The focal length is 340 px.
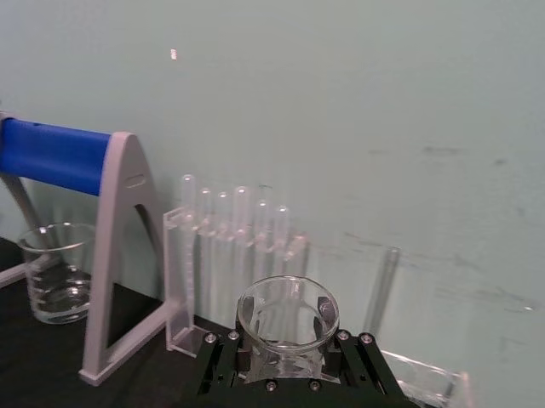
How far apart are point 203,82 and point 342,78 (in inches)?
6.43

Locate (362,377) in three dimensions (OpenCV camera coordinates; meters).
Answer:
(0.034, 0.064, 0.122)

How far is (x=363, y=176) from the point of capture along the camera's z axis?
34.1cm

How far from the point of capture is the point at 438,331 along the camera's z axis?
13.87 inches

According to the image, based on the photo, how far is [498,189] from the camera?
0.29 meters

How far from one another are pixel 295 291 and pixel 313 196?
0.713 feet

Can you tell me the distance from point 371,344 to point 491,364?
0.29m

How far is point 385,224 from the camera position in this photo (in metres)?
0.34

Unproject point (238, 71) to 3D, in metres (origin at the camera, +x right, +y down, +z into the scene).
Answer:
(-0.035, -0.146, 0.368)

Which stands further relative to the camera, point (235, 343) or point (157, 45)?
point (157, 45)

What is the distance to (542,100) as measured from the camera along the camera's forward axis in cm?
26.4

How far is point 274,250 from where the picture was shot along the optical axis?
1.098 ft

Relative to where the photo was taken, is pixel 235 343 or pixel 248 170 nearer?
pixel 235 343

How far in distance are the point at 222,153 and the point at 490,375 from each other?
14.81 inches

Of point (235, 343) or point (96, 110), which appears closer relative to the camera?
point (235, 343)

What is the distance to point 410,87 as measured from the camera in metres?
0.30

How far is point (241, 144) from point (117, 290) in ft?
1.13

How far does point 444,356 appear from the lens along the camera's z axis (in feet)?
1.17

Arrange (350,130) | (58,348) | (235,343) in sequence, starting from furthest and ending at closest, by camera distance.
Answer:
(58,348) > (350,130) > (235,343)

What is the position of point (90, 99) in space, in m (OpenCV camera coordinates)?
(-0.258, -0.152, 0.478)

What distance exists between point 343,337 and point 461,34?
0.884 ft

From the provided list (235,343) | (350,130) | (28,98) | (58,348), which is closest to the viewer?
(235,343)

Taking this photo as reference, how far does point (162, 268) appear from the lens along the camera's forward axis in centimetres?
46.4
